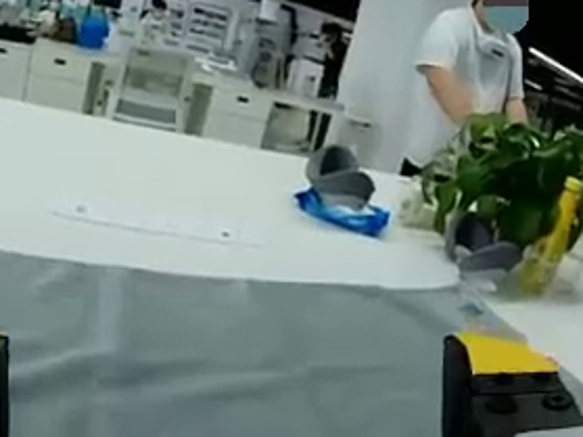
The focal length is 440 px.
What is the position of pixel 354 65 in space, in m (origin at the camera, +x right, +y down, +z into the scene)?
(0.611, -1.415, 3.987)

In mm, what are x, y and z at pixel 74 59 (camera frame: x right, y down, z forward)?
(-1330, -942, 2355)

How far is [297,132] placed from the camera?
4.259 m

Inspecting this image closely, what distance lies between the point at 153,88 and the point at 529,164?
2.441 metres

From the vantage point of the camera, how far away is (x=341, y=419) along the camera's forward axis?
0.333 metres

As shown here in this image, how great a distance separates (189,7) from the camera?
5.084m

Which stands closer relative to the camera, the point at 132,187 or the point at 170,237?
the point at 170,237

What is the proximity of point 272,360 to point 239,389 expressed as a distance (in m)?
0.056

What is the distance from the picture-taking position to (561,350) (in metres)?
0.525

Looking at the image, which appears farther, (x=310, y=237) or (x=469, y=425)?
(x=310, y=237)

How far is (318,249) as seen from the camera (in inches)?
26.18

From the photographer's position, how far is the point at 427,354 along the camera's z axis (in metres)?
0.458

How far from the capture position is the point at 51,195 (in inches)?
21.63

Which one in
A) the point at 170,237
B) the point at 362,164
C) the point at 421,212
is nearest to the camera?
the point at 170,237

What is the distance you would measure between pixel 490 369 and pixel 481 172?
72.9 cm

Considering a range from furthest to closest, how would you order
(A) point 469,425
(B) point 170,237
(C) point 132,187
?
(C) point 132,187, (B) point 170,237, (A) point 469,425

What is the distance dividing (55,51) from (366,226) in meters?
2.401

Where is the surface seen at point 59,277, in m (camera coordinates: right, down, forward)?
(-0.222, 0.065, 0.390)

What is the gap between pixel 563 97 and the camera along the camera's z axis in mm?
5204

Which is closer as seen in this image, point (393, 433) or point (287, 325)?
point (393, 433)

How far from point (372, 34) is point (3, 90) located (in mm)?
3101

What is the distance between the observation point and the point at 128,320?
1.215 ft

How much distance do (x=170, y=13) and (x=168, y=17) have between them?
6.2 centimetres
